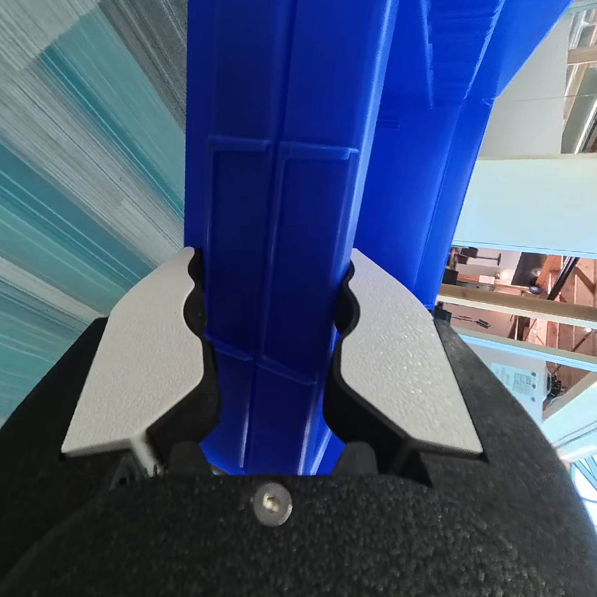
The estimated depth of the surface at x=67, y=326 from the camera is 123.3 centimetres.
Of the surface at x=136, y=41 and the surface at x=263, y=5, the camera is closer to the surface at x=263, y=5.
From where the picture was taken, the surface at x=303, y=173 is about 9.7 centimetres away.
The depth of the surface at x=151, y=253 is 150.6 centimetres.
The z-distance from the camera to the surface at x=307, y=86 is 8.9 centimetres.
